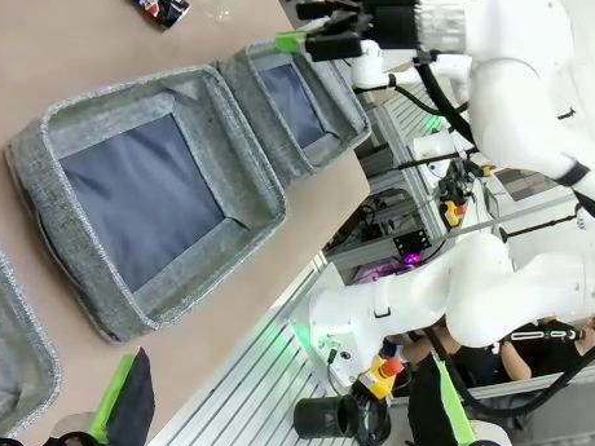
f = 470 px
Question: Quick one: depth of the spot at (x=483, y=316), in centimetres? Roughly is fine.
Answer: 69 cm.

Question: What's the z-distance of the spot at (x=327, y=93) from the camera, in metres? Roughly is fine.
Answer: 0.83 m.

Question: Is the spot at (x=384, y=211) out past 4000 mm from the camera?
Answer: No.

